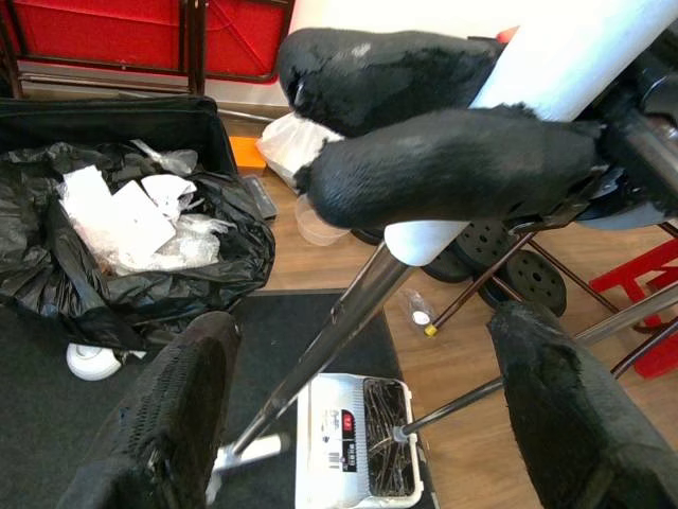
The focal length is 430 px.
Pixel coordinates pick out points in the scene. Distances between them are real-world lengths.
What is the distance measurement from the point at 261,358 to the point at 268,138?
55.2cm

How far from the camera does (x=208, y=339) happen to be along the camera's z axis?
8.4 cm

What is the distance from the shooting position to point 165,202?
0.775 metres

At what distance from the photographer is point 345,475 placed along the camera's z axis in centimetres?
76.8

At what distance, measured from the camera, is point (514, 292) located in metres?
1.022

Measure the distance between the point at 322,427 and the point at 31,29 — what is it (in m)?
0.958

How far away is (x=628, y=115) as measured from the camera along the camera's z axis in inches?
3.78

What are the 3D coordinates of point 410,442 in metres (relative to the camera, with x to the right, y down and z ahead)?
(0.128, 0.351, 0.789)

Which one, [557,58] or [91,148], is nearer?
[557,58]

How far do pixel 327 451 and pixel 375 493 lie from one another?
0.111 metres

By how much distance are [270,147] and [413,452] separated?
76.6cm

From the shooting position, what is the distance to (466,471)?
85.9cm

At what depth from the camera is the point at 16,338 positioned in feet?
2.429

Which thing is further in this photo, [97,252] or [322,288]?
[322,288]

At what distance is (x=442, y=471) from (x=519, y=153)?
899mm

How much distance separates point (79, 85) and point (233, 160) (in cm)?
41.5

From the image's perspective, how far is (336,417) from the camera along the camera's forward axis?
822mm

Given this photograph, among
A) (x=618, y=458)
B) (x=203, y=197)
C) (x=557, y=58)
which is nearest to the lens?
(x=618, y=458)

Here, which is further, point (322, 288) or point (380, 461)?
point (322, 288)

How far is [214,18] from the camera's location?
3.032 ft

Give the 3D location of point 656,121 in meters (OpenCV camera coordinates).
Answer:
(0.069, -0.029, 0.093)

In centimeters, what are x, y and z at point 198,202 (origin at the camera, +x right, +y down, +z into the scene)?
(-26.4, -9.3, 79.2)

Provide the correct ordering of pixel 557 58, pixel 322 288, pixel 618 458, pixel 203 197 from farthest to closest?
pixel 322 288 → pixel 203 197 → pixel 557 58 → pixel 618 458
